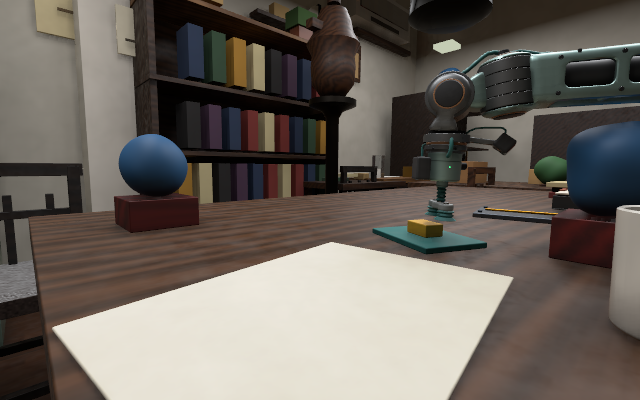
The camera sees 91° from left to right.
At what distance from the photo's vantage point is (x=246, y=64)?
242.2cm

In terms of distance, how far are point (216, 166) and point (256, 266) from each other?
2007 mm

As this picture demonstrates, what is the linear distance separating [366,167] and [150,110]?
5.472ft

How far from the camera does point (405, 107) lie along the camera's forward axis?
404.8 cm

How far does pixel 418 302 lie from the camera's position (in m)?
0.290

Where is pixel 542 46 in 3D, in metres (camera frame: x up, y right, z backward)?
(1.828, 2.650, -3.754)

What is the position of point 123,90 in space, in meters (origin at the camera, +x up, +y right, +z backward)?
(0.726, -1.303, -2.090)

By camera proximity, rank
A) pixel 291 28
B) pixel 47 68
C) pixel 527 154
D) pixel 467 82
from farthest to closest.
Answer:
1. pixel 527 154
2. pixel 291 28
3. pixel 47 68
4. pixel 467 82

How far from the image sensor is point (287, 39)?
8.505ft

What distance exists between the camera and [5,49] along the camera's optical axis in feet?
6.153

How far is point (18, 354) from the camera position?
4.833 ft

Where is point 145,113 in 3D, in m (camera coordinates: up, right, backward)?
(0.554, -1.118, -2.020)

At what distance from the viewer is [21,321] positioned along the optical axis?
1.781 m

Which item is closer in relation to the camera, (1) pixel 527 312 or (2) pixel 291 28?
(1) pixel 527 312

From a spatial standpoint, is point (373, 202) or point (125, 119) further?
point (125, 119)

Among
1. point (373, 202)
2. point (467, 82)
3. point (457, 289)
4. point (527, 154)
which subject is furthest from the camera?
point (527, 154)

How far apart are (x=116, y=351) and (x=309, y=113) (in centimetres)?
303.9

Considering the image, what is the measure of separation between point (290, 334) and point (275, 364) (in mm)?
36

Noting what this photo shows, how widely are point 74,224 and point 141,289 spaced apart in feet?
1.585

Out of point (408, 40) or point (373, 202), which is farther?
point (408, 40)

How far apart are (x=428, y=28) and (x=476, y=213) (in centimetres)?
289.0

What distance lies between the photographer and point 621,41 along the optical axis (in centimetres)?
326.7

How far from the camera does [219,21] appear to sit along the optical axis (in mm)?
2278
